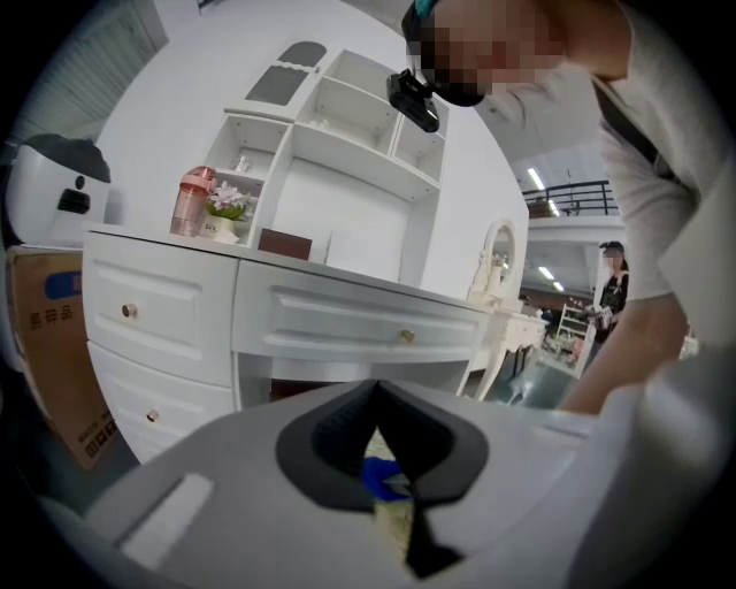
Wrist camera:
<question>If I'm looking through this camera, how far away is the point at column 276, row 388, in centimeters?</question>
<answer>It's roughly 81.2cm from the lens.</answer>
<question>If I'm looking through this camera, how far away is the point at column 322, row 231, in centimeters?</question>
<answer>It's roughly 79.6cm from the lens.</answer>
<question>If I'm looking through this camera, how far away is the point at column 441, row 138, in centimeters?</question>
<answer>It's roughly 70.3cm from the lens.</answer>
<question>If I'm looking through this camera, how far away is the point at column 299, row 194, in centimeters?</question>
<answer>It's roughly 72.9cm from the lens.</answer>
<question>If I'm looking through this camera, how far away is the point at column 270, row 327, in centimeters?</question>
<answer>It's roughly 24.2cm from the lens.</answer>
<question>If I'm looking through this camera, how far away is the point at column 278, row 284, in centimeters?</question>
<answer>It's roughly 23.5cm from the lens.</answer>
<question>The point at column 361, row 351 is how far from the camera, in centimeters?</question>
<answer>Maybe 30.7cm.</answer>
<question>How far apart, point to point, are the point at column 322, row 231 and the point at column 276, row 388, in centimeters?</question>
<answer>Around 87.5cm.</answer>
